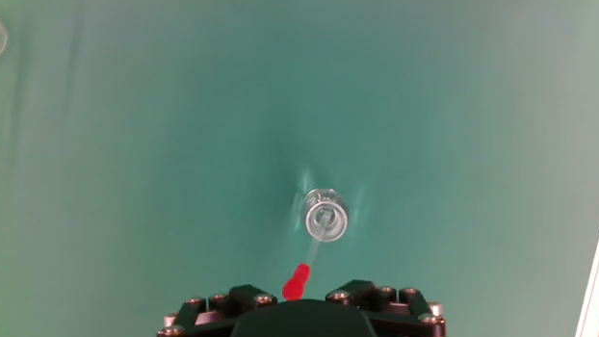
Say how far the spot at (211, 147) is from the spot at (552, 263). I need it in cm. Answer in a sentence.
That's roughly 37.9 centimetres.
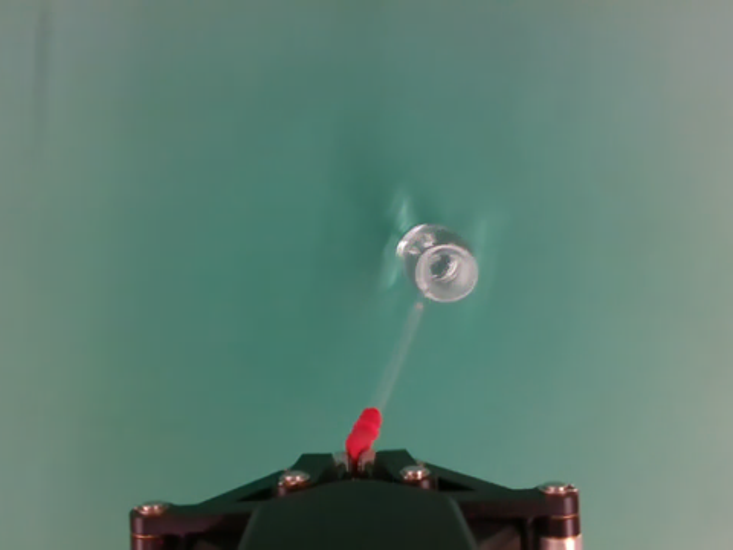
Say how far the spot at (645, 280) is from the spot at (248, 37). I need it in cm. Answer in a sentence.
That's roughly 33.5 centimetres.
